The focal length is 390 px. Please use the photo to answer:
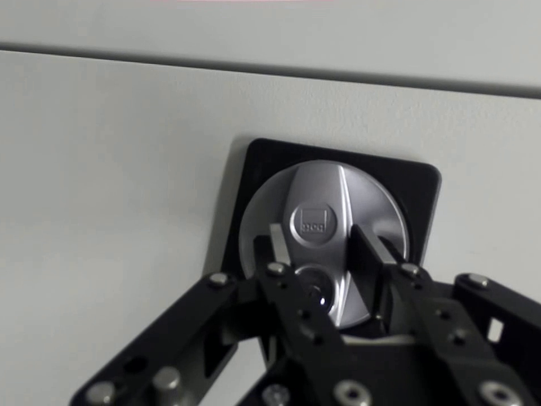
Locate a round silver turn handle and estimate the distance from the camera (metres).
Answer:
[314, 184], 0.173 metres

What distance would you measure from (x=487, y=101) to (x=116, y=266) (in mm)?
200

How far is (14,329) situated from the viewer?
0.225 meters

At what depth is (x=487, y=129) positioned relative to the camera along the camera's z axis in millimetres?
171

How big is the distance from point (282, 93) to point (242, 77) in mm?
24

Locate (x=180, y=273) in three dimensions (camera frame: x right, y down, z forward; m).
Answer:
(-0.048, 0.037, 0.200)

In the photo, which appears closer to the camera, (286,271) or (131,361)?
(131,361)

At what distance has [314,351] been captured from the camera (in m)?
0.084

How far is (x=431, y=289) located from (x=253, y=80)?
13.5 centimetres

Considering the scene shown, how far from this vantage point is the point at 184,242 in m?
0.202

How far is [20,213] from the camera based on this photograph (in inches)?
9.18

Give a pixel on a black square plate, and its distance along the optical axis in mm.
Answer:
[420,184], 172 mm

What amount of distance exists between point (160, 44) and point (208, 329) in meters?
0.184

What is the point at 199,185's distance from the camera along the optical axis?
0.203 m

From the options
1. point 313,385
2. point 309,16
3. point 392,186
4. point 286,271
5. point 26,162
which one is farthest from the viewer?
point 26,162

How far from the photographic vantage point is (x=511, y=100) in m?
0.170

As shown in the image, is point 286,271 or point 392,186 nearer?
point 286,271

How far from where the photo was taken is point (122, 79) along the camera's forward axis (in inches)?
8.79

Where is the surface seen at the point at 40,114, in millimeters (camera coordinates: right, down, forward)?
(-148, -57, 237)
